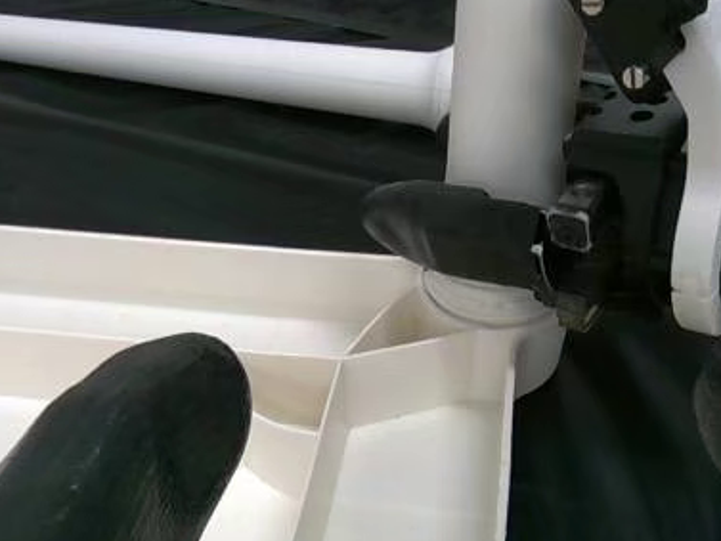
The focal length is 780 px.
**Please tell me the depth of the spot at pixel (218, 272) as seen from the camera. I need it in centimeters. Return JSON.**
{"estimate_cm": 28.9}

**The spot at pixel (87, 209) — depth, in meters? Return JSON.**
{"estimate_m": 0.365}

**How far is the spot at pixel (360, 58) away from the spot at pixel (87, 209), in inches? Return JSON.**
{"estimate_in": 6.4}

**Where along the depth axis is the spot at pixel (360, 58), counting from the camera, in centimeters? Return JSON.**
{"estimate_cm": 42.1}

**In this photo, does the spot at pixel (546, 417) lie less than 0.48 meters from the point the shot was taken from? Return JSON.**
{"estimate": true}

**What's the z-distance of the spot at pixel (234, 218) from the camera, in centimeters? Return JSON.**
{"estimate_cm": 36.0}

